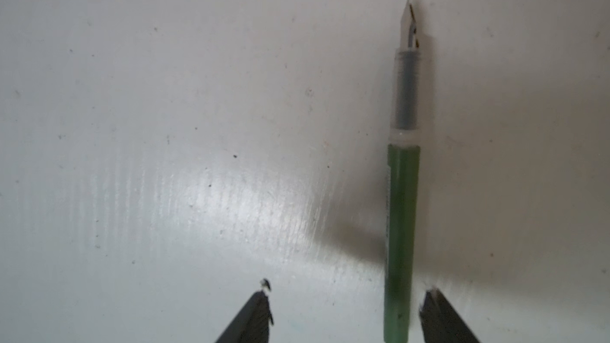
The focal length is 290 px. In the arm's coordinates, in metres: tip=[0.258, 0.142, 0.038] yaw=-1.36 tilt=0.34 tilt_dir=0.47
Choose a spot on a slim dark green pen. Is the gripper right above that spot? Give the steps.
Slim dark green pen: at (403, 232)
Spot straight below the gripper: (349, 258)
Error right in the picture ~ 0.022 m
Error up in the picture ~ 0.016 m
Picture right, in the arm's axes = (cos(yaw), sin(yaw)) = (cos(-1.36), sin(-1.36)) = (0.209, -0.978)
Picture up, in the arm's axes = (-sin(yaw), cos(yaw)) = (0.978, 0.209)
Move = error right * picture right + error up * picture up = 0.022 * (0.209, -0.978) + 0.016 * (0.978, 0.209) = (0.020, -0.018) m
New position = tip + move = (0.258, 0.142) + (0.020, -0.018) = (0.278, 0.124) m
Distance to move = sqrt(0.020**2 + (-0.018)**2) = 0.027 m
Lined up (within 0.02 m)? 0.027 >= 0.02, so no
